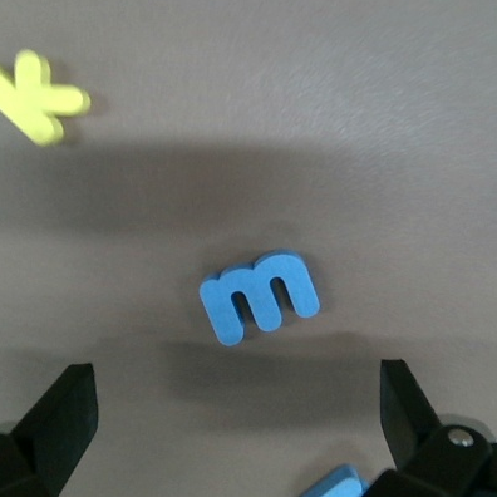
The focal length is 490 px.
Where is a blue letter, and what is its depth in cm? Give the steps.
Location: (245, 279)
Edges: (247, 264), (271, 330)
Apparent span = √((271 − 247)² + (330 − 264)²) = 70 px
Real span ≈ 2.3 cm
Distance from the camera = focal length × real span ÷ apparent span = 490 × 2.3 ÷ 70 = 16.1 cm
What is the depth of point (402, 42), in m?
0.157
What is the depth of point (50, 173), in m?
0.159
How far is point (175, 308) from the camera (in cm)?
16.5
